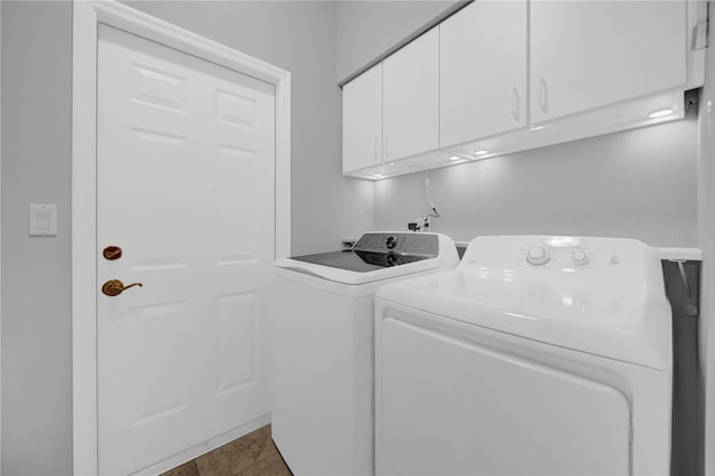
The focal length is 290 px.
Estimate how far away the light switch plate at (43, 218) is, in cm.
118.2
